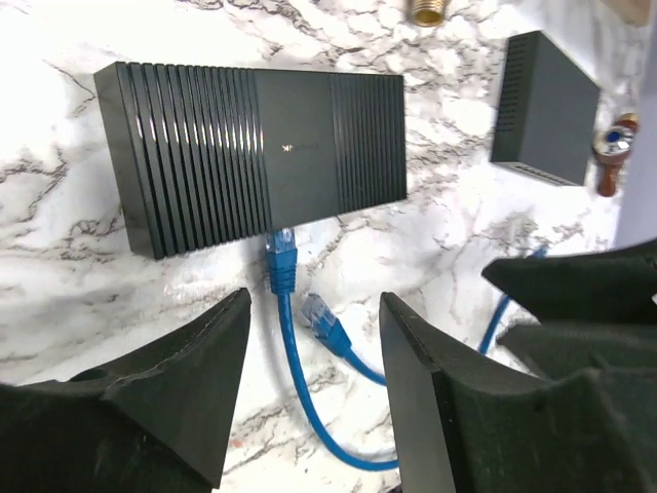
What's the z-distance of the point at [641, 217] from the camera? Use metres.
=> 0.615
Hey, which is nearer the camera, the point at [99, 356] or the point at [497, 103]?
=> point at [99, 356]
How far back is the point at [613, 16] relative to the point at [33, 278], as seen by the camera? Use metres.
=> 0.323
